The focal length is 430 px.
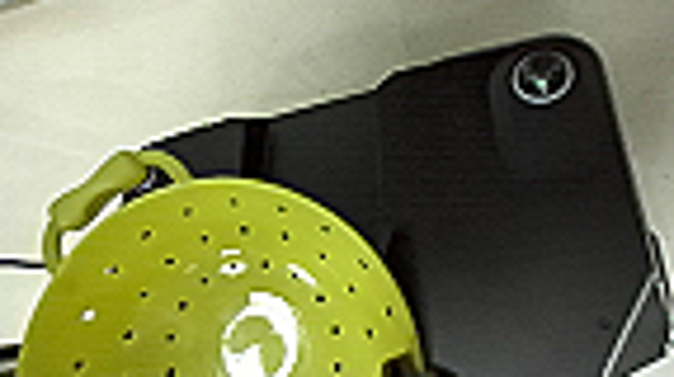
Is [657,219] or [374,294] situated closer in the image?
[374,294]

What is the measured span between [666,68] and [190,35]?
0.953m

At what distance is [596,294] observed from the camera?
13.63 inches

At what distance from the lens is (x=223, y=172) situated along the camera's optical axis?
563 mm

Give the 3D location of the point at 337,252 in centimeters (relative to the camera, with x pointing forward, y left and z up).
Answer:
(16.7, 0.0, -2.5)

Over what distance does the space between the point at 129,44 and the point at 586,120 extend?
1108mm

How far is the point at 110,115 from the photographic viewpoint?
3.616 ft

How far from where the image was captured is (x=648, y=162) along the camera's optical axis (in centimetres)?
59.4

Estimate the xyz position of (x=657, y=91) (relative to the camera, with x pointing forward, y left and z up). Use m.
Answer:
(0.606, -0.466, 0.141)

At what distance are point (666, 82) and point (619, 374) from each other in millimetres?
459

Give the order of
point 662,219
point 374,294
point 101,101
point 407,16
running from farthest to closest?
point 101,101 → point 407,16 → point 662,219 → point 374,294

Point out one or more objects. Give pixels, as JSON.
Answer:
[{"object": "loop handle", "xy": [82, 204]}]

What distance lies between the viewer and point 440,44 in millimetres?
765

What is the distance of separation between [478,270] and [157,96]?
0.913 meters

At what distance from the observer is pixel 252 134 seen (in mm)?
585

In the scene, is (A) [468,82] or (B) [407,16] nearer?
(A) [468,82]

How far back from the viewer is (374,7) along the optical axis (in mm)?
836

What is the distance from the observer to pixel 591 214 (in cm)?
36.4
